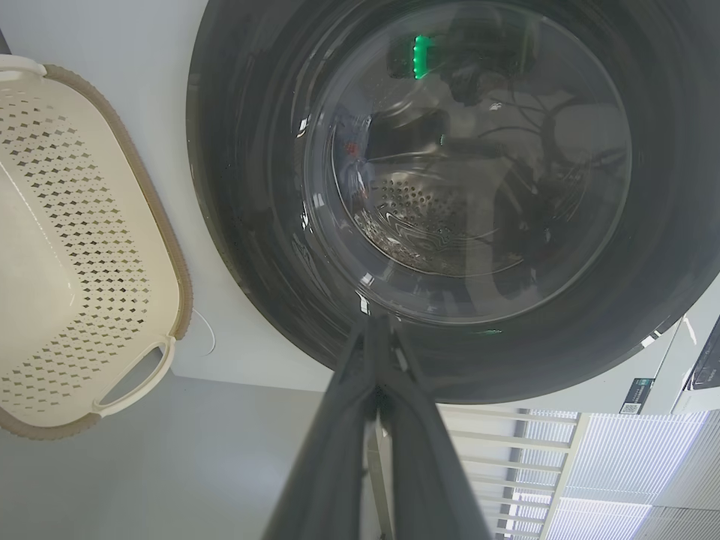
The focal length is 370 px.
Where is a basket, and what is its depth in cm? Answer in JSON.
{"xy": [48, 283], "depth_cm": 40.5}
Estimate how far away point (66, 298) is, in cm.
42.2
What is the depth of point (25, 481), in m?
0.372
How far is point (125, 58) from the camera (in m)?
0.322
